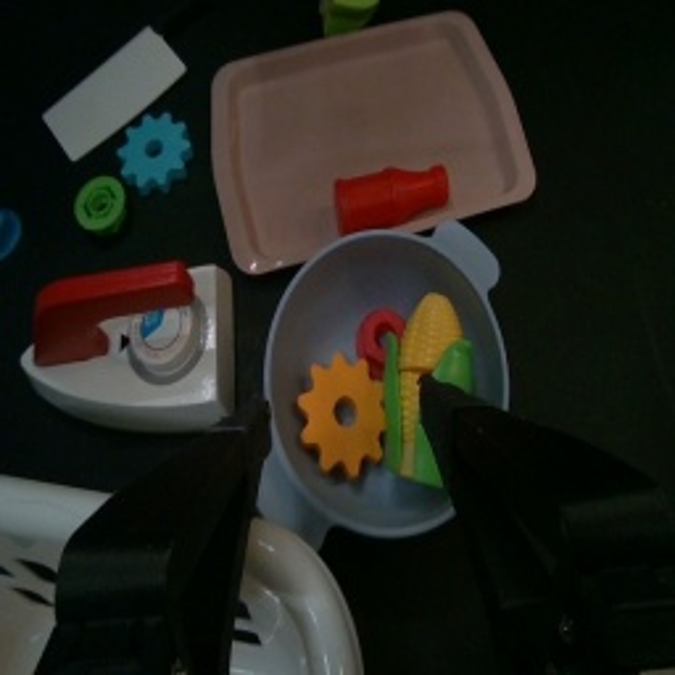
> Where in the image do you see a grey bowl, and how far from the camera (in inches)?
(330, 301), 9.7 in
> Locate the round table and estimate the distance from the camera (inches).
There isn't a round table in this view.
> How far off is the point at (383, 199) from the point at (315, 148)?
About 2.9 in, straight-line.
